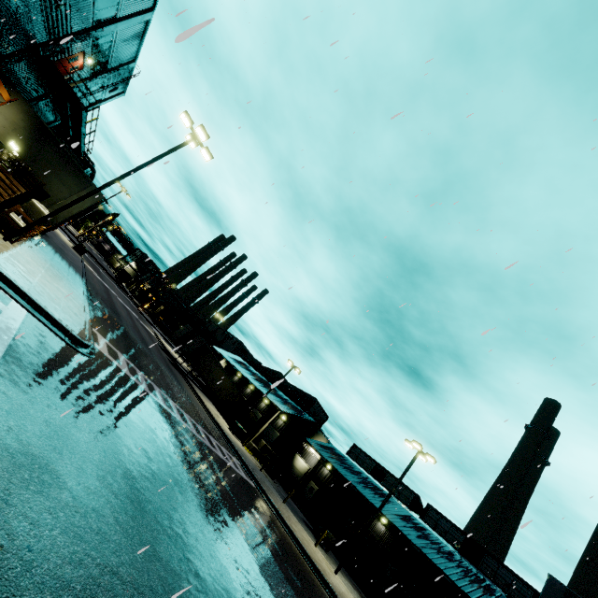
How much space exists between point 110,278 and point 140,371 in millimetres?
56894

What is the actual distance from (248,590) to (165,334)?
73.7 m

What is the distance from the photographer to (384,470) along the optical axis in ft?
131

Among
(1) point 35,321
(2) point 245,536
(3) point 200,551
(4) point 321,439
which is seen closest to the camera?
(3) point 200,551

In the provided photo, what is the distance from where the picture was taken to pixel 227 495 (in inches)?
508

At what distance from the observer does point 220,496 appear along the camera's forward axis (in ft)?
39.0

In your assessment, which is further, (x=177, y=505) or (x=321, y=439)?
(x=321, y=439)

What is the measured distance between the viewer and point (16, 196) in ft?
55.2

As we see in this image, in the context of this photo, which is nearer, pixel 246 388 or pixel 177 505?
pixel 177 505

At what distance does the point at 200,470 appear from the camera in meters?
12.3

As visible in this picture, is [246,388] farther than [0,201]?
Yes

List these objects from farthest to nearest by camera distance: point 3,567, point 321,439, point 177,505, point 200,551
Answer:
point 321,439 → point 177,505 → point 200,551 → point 3,567

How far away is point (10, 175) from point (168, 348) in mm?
35838

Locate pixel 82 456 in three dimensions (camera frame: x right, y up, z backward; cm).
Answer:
(-438, -319, -605)

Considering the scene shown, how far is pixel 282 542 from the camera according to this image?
14961mm

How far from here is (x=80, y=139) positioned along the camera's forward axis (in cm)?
2714

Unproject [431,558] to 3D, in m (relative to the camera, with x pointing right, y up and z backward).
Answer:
(10.96, -21.49, -24.78)

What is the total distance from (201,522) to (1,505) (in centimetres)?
611

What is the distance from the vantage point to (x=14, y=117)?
57.0 ft

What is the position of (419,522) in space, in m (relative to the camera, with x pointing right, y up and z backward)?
(12.50, -23.31, -31.14)

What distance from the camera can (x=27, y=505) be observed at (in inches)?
161

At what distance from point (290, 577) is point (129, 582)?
32.1 feet

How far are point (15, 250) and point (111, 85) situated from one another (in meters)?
25.8
